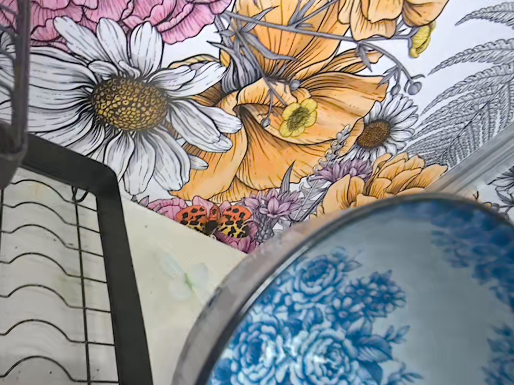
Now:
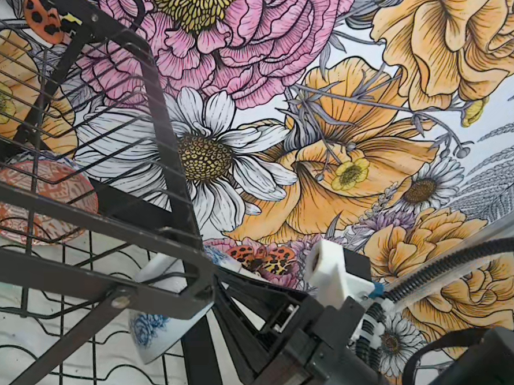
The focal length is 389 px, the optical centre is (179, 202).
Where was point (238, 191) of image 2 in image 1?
[179, 142]
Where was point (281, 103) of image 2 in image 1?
[212, 34]
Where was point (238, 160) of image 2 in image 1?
[175, 105]
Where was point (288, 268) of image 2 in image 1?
[246, 229]
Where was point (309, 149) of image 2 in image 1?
[250, 90]
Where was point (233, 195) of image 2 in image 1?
[174, 148]
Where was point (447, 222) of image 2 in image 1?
[406, 169]
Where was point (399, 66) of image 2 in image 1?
out of view
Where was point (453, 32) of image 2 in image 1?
out of view
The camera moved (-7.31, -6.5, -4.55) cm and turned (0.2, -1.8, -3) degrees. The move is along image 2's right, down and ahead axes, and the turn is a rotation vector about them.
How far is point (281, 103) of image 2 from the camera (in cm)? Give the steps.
Same point in image 1: (212, 34)
Lens distortion: small, but non-square pixels can throw off triangulation
Depth by eye ≈ 53.7 cm
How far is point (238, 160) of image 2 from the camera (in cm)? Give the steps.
Same point in image 1: (175, 105)
Lens distortion: small, but non-square pixels can throw off triangulation
Depth by eye ≈ 59.6 cm
